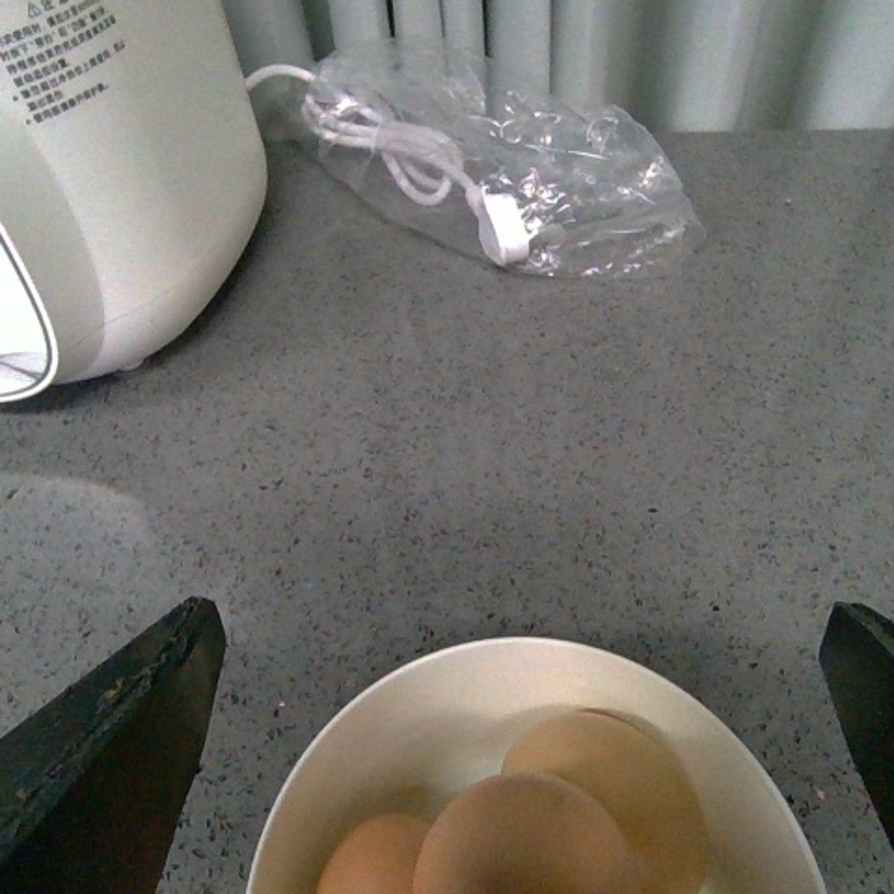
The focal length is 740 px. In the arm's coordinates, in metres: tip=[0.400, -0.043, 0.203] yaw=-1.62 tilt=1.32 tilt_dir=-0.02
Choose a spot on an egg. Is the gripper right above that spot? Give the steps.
Egg: at (526, 833)
Where the gripper would land: (515, 762)
Gap right in the picture ≈ 0.001 m
Gap up in the picture ≈ -0.012 m
Picture right, in the arm's axes = (cos(yaw), sin(yaw)) = (cos(-1.62), sin(-1.62)) = (-0.049, -0.999)
Picture up, in the arm's axes = (-sin(yaw), cos(yaw)) = (0.999, -0.049)
Move = gap right × picture right + gap up × picture up = 0.001 × (-0.049, -0.999) + (-0.012) × (0.999, -0.049) = (-0.012, 0.000) m
Goal = tip + move = (0.400, -0.043) + (-0.012, 0.000) = (0.388, -0.043) m
Distance to move = √((-0.012)² + 0.000²) = 0.012 m
Lined up (within 0.02 m)? 0.012 < 0.02, so yes
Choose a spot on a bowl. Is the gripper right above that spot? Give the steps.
Bowl: at (431, 731)
Where the gripper would land: (515, 762)
Gap right in the picture ≈ -0.022 m
Gap up in the picture ≈ 0.030 m
Picture right, in the arm's axes = (cos(yaw), sin(yaw)) = (cos(-1.62), sin(-1.62)) = (-0.049, -0.999)
Picture up, in the arm's axes = (-sin(yaw), cos(yaw)) = (0.999, -0.049)
Move = gap right × picture right + gap up × picture up = -0.022 × (-0.049, -0.999) + 0.030 × (0.999, -0.049) = (0.031, 0.021) m
Goal = tip + move = (0.400, -0.043) + (0.031, 0.021) = (0.431, -0.022) m
Distance to move = √(0.031² + 0.021²) = 0.037 m
Lined up (within 0.02 m)? 0.037 ≥ 0.02, so no
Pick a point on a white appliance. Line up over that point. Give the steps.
White appliance: at (58, 176)
Where the gripper would land: (515, 762)
Gap right in the picture ≈ -0.142 m
Gap up in the picture ≈ 0.189 m
Picture right, in the arm's axes = (cos(yaw), sin(yaw)) = (cos(-1.62), sin(-1.62)) = (-0.049, -0.999)
Picture up, in the arm's axes = (-sin(yaw), cos(yaw)) = (0.999, -0.049)
Move = gap right × picture right + gap up × picture up = -0.142 × (-0.049, -0.999) + 0.189 × (0.999, -0.049) = (0.196, 0.133) m
Goal = tip + move = (0.400, -0.043) + (0.196, 0.133) = (0.596, 0.090) m
Distance to move = √(0.196² + 0.133²) = 0.237 m
Lined up before moving (within 0.02 m)? 0.237 ≥ 0.02, so no
